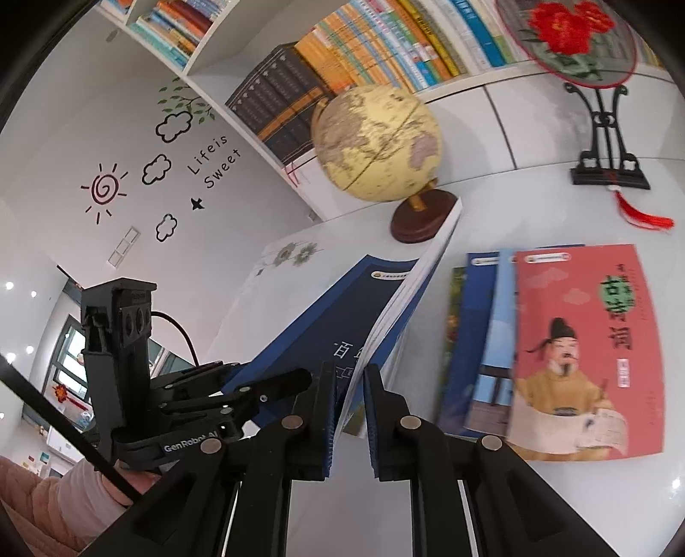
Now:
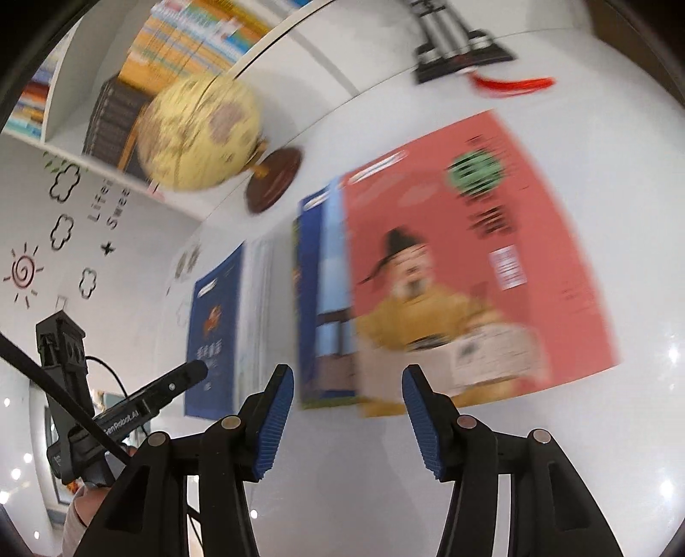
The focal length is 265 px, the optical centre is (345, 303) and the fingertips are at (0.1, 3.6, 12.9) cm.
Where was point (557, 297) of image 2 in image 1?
[643, 401]
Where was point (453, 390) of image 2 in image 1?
[574, 448]
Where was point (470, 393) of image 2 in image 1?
[582, 453]
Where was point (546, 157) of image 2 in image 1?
[658, 294]
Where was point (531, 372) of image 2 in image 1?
[619, 446]
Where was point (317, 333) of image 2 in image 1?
[477, 381]
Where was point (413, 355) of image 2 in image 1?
[552, 418]
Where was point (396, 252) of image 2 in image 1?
[557, 337]
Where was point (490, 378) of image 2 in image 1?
[596, 445]
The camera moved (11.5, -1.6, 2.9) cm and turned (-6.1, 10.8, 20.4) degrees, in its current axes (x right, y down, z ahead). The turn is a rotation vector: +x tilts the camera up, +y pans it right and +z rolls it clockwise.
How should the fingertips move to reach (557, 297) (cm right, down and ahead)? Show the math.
Match in image 1: (643, 401)
Lens distortion: too large to triangulate
Estimated depth ~ 11.5 cm
Right of the camera ~ 12.1 cm
Down from the camera ~ -0.4 cm
From the fingertips = (right, down, depth) - fingertips = (12.1, -0.4, 11.5) - (0.1, 3.6, 12.9) = (12.0, -4.0, -1.4) cm
Between the fingers? no
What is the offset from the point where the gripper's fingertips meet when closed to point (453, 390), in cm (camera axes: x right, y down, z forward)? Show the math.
Match in image 1: (574, 448)
Lens distortion: too large to triangulate
Estimated depth ~ 13.8 cm
Right of the camera ~ 6.2 cm
Down from the camera ~ 5.0 cm
From the fingertips = (right, down, depth) - fingertips = (6.2, 5.0, 13.8) - (0.1, 3.6, 12.9) = (6.1, 1.4, 0.9) cm
Between the fingers? no
